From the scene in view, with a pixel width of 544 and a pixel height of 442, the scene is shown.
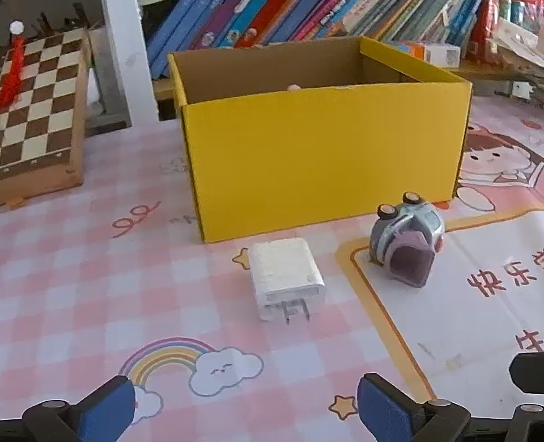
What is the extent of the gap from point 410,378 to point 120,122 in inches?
23.38

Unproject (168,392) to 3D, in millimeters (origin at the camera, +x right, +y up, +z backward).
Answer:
(-60, -99, -226)

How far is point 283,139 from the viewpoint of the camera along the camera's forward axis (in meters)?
0.31

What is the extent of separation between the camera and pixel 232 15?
0.61 metres

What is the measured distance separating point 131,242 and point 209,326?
124 mm

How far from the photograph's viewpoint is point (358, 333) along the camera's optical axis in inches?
10.17

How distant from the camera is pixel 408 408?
97 millimetres

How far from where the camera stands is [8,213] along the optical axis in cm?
40.9

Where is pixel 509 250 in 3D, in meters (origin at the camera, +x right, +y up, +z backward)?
(0.204, -0.019, -0.322)

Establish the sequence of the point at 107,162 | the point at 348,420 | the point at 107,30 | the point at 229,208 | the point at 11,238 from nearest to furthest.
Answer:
the point at 348,420
the point at 229,208
the point at 11,238
the point at 107,162
the point at 107,30

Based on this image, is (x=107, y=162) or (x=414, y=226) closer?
(x=414, y=226)

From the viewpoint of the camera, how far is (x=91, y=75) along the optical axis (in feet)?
1.95

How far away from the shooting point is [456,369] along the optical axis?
0.23 metres

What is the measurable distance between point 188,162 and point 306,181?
3.66 inches

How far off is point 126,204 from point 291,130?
19.1cm

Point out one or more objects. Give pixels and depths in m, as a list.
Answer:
- worktop [32, 285]: 0.309 m
- folded chessboard [34, 109]: 0.447 m

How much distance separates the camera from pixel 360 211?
0.36 m

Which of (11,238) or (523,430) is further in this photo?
(11,238)
